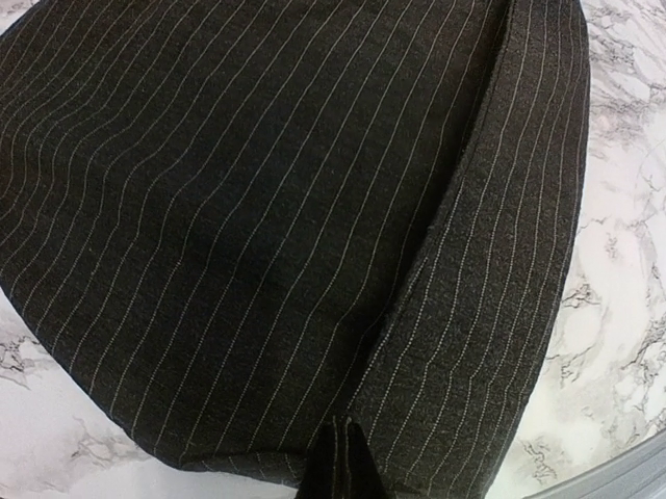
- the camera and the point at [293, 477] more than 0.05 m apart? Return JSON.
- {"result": true}
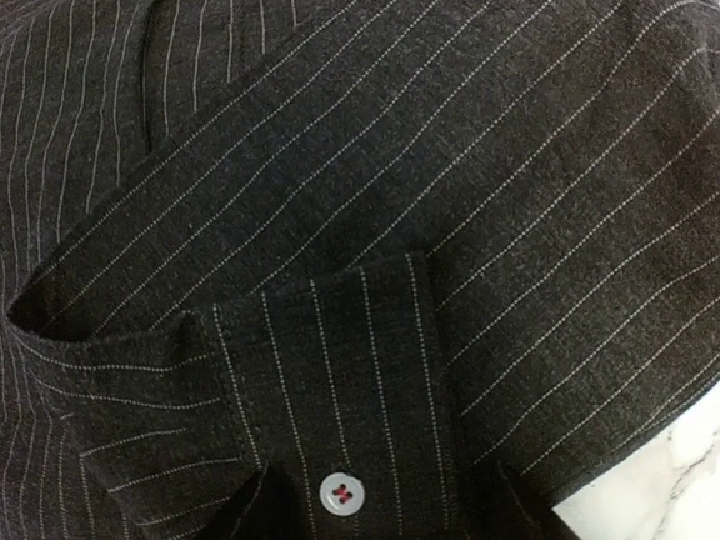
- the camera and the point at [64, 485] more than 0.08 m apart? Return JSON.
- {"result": true}
